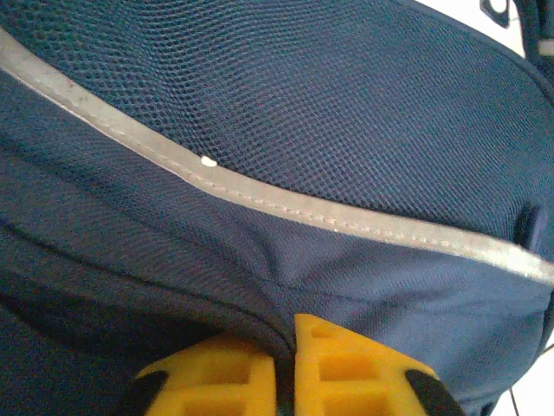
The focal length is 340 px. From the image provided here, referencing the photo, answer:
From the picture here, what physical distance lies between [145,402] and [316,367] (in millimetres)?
31

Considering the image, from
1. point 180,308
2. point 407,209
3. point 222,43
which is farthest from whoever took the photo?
point 407,209

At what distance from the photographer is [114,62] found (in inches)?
3.34

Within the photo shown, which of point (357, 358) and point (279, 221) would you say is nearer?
point (357, 358)

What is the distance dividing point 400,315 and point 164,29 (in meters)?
0.118

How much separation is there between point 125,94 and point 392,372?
0.286 feet

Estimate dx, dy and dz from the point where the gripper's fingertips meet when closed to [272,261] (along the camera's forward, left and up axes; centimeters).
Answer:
(1.1, 0.2, 1.9)

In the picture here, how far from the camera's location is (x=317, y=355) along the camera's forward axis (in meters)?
0.070

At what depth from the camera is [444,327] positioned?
0.133m

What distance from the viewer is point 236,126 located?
9.8cm

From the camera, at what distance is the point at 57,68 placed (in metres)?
0.080

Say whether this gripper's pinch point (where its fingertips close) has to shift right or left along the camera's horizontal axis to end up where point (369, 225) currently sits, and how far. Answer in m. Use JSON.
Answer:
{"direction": "right", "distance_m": 0.030}

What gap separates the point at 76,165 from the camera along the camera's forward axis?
80 mm

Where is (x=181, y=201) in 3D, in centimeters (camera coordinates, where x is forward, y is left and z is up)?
(9.1, 2.5, 0.2)

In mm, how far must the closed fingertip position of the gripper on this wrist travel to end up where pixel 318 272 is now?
24

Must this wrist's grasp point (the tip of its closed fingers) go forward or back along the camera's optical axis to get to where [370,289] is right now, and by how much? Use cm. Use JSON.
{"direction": "forward", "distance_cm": 2.2}

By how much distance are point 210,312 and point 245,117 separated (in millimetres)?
56

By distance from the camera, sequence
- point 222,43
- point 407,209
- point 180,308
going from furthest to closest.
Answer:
point 407,209
point 222,43
point 180,308

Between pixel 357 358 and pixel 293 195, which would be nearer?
pixel 357 358

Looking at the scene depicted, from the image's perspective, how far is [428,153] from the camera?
0.407 feet

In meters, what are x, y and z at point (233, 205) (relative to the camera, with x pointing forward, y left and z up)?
(0.099, 0.012, 0.001)

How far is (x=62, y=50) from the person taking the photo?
8.0 cm

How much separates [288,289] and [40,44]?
0.297 feet

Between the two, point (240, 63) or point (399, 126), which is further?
point (399, 126)

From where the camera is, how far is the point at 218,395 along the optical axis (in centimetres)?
5.9

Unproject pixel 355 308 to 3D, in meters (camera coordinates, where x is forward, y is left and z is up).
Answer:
(0.114, -0.027, -0.033)
